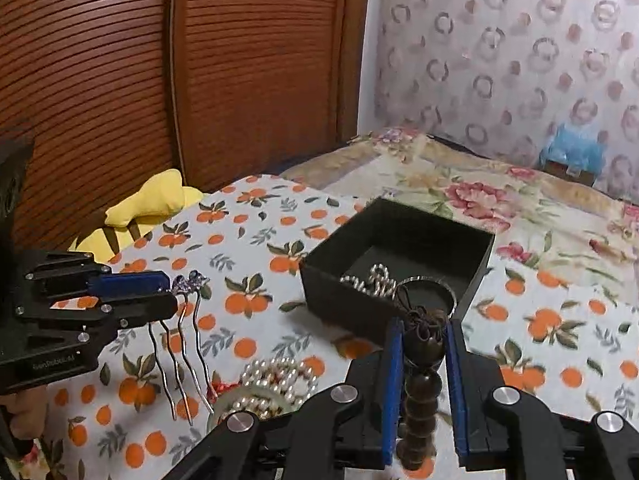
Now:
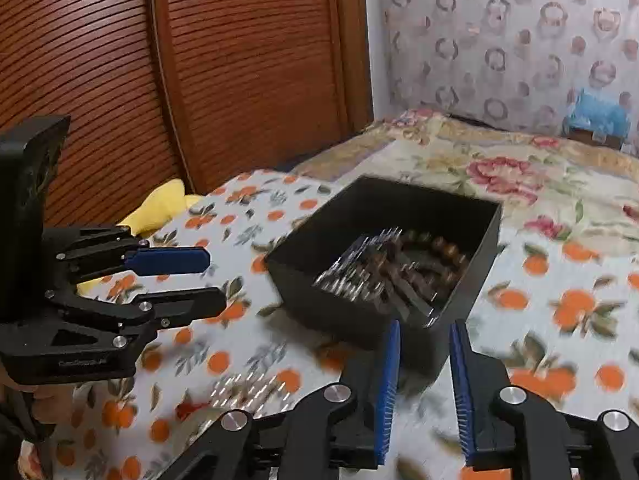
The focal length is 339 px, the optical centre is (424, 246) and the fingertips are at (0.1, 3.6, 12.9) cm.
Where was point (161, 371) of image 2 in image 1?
[186, 353]
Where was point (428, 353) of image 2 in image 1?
[423, 348]
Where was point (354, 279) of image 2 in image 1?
[370, 284]
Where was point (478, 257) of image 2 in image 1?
[476, 276]
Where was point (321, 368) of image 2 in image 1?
[342, 358]
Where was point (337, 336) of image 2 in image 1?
[355, 333]
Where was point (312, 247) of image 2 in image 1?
[337, 254]
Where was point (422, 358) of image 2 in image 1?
[417, 352]
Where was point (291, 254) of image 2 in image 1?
[319, 258]
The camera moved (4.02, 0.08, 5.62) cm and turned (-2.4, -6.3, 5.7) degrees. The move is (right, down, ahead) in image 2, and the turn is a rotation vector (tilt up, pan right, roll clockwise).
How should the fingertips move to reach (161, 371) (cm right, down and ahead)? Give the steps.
Same point in image 1: (186, 353)
Lens distortion: too large to triangulate
Depth ~ 19.5 cm
Right of the camera ~ -21.0 cm
Down from the camera ~ 10.0 cm
From the fingertips = (right, down, depth) - fingertips = (-21.0, 10.0, 19.5) - (0.1, 3.6, 12.9) = (-21.1, 6.4, 6.6) cm
Between the fingers? no
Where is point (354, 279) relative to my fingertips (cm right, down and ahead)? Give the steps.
Same point in image 1: (370, 284)
Lens distortion: small
With the camera's turn undone = (370, 284) rotated by (2.4, 6.3, -5.7) degrees = (411, 273)
Disparity in x = 411 - 354 = 57 px
Pixels from centre = 411 - 424 = -13 px
Depth = (focal length * move right - pixels from centre * move ahead) / disparity = (339 * 4.02 - (-13) * 5.62) / 57 = (1362.78 - (-73.06)) / 57 = 1435.84 / 57 = 25.2 cm
Right of the camera = (x - centre x) * depth / focal length = (354 - 424) * 25.2 / 339 = -5.2 cm
Down from the camera = (y - centre y) * depth / focal length = (279 - 246) * 25.2 / 339 = 2.5 cm
From the fingertips = (right, down, depth) - fingertips = (-5.2, 2.5, 25.2) - (0.1, 3.6, 12.9) = (-5.3, -1.1, 12.3) cm
Between the fingers? no
